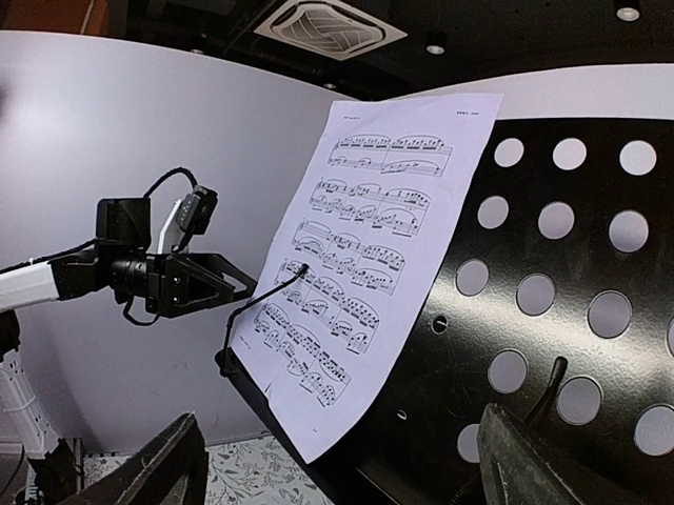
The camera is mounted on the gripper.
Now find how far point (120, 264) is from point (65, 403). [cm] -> Between point (65, 403) and point (120, 264), the distance is 56.0 centimeters.
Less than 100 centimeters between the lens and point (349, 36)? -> no
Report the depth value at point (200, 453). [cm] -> Point (200, 453) appears at a camera distance of 9.2 centimeters.
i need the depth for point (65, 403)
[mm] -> From the lens, point (65, 403) is about 624 millimeters away.
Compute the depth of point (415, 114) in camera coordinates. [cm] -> The camera is separated from point (415, 114) by 29.2 centimeters.
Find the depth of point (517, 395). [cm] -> Along the camera's viewing axis, point (517, 395) is 15.8 centimeters out.
